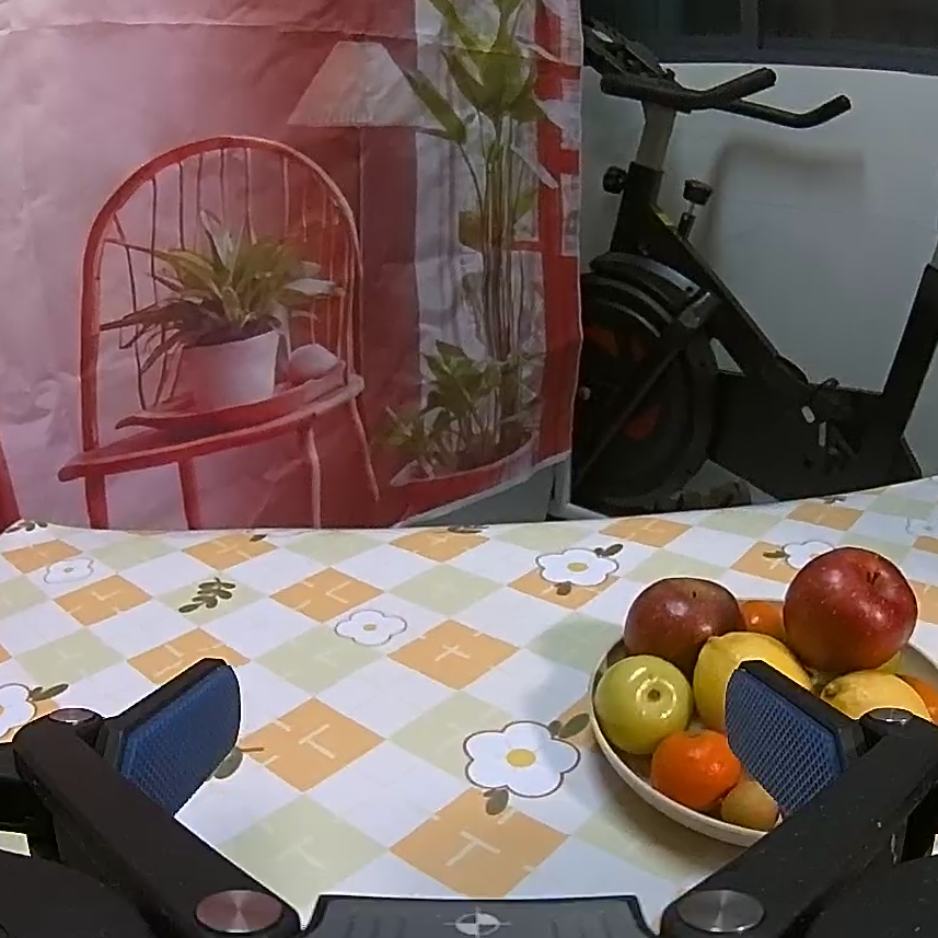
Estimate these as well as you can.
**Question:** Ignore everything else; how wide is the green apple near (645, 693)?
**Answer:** 4.5 centimeters

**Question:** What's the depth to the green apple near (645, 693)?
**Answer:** 36.0 centimeters

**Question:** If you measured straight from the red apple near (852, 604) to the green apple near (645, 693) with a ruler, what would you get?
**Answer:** 10.2 centimeters

